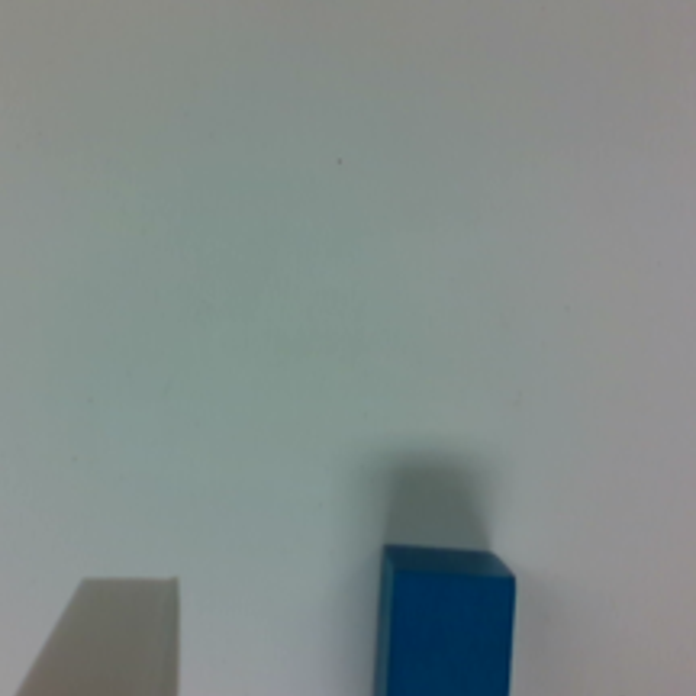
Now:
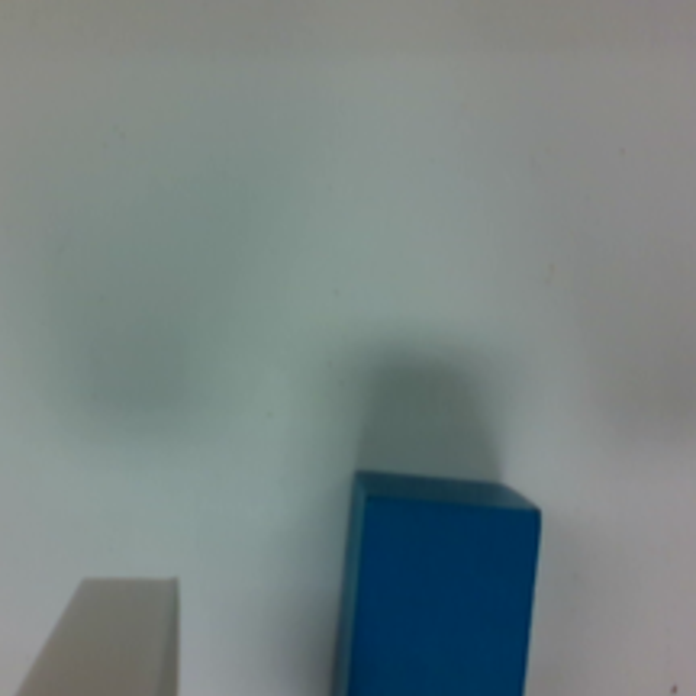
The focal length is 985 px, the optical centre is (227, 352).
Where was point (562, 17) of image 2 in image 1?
[523, 216]
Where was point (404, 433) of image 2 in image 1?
[418, 516]
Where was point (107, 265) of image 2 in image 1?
[200, 400]
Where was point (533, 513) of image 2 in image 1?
[509, 580]
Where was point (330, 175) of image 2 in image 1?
[359, 332]
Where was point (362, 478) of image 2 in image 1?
[388, 550]
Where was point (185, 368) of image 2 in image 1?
[258, 473]
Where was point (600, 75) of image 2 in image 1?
[552, 256]
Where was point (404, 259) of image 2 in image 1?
[414, 390]
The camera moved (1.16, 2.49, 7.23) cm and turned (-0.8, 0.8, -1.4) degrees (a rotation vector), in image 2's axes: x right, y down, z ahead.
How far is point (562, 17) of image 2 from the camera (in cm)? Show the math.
In image 1: (523, 216)
Lens distortion: small
Corrected for the turn = (523, 216) rotated by (0.8, -0.8, 1.4) degrees = (512, 210)
Shift in y = 210 - 17 = 193 px
Pixels from centre = 210 - 352 = -142 px
Depth = (focal length * move down - pixels from centre * move ahead) / shift = (985 * 2.49 - (-142) * 7.23) / 193 = (2452.65 - (-1026.66)) / 193 = 3479.31 / 193 = 18.0 cm
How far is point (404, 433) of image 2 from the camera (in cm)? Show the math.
In image 1: (418, 516)
Lens distortion: small
Corrected for the turn = (418, 516) rotated by (0.8, -0.8, 1.4) degrees = (399, 506)
Shift in y = 506 - 433 = 73 px
Pixels from centre = 506 - 352 = 154 px
Depth = (focal length * move down - pixels from centre * move ahead) / shift = (985 * 2.49 - 154 * 7.23) / 73 = (2452.65 - 1113.42) / 73 = 1339.23 / 73 = 18.3 cm
